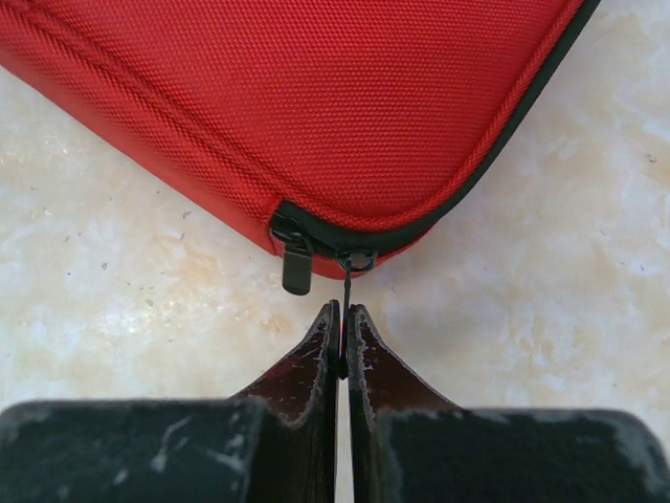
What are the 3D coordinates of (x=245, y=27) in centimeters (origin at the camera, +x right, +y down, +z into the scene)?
(-2.6, -6.6, 13.5)

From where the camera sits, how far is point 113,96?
0.14 meters

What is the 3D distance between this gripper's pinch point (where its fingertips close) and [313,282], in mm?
83

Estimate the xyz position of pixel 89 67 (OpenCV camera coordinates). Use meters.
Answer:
(-0.073, -0.054, 0.137)

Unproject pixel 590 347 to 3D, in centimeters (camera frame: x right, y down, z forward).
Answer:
(13.7, 5.1, 23.4)

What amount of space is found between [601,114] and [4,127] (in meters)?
0.32

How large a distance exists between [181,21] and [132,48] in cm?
1.7

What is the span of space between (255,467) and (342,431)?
0.06 metres

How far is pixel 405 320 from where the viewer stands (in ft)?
0.76

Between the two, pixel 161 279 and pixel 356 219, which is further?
pixel 161 279

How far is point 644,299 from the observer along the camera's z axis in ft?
0.79

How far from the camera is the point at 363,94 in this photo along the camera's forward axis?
13.3 centimetres

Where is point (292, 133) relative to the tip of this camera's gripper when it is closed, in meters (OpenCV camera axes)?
(-0.016, -0.056, -0.014)

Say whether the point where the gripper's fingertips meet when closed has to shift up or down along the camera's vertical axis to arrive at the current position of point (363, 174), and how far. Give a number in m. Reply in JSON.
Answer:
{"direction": "up", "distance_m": 0.045}

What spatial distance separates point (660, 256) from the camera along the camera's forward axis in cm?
24.4

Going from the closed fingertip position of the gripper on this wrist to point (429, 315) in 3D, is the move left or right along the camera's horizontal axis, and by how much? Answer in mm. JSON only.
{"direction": "right", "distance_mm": 45}

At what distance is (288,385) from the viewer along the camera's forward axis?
8.4 cm

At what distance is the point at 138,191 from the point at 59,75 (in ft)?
0.32

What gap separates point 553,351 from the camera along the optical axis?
0.23 meters

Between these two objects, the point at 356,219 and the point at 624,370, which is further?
the point at 624,370

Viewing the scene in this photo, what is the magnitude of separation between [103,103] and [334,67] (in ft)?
0.23

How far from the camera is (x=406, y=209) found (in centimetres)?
14.1

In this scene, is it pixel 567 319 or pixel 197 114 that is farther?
pixel 567 319

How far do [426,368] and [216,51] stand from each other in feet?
0.56

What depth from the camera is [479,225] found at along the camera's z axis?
0.24 m
